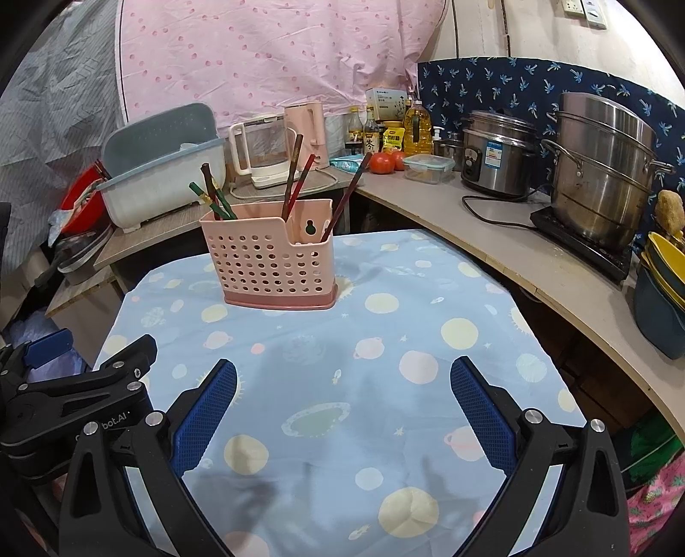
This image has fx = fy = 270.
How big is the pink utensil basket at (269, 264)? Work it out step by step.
Actual size ≈ 16.2 cm
Edges: (265, 201), (271, 309)
Size in the image = √((271 - 265)² + (309 - 201)²) = 108 px
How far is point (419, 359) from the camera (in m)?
0.31
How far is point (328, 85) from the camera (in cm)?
85.4
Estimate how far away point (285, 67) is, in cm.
72.8
